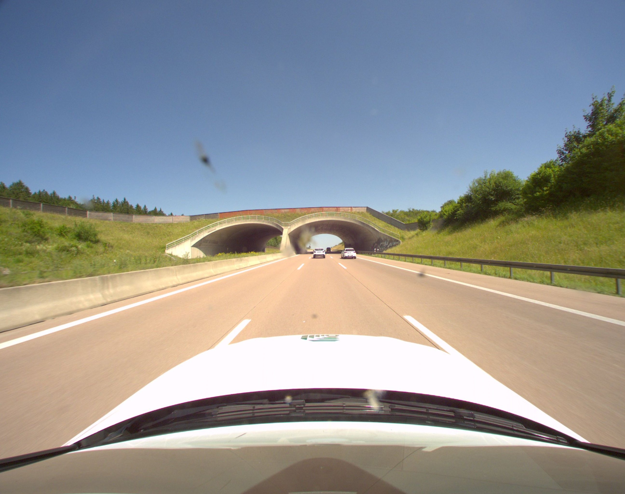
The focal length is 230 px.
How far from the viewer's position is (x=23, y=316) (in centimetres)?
489

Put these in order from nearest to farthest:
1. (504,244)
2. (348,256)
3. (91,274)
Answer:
(91,274)
(504,244)
(348,256)

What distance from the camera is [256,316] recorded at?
5280 millimetres

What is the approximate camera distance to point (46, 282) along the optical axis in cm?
562

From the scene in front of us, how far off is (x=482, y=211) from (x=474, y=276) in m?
20.9

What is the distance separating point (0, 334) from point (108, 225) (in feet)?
196

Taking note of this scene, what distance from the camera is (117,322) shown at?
16.4 ft

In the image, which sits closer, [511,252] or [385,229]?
[511,252]

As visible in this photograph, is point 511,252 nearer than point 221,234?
Yes

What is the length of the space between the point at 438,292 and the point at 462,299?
42.5 inches

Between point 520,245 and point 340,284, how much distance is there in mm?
14796

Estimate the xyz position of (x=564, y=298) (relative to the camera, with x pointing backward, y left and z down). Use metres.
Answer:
(-6.62, -7.02, 1.48)

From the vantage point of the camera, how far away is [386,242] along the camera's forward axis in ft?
161

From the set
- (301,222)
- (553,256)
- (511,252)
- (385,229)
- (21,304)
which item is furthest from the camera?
(301,222)

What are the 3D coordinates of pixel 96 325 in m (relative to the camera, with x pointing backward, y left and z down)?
(-4.86, 4.58, 1.63)

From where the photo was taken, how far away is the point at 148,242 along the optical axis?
49117 millimetres

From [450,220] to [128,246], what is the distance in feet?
181

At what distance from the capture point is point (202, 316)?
525cm

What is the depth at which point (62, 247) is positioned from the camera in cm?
2852

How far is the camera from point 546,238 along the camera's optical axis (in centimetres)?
1552

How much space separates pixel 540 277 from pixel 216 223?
60.3 metres

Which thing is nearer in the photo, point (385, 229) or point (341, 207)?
point (385, 229)

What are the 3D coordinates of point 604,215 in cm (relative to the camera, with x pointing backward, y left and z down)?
(-1416, -1739, -183)
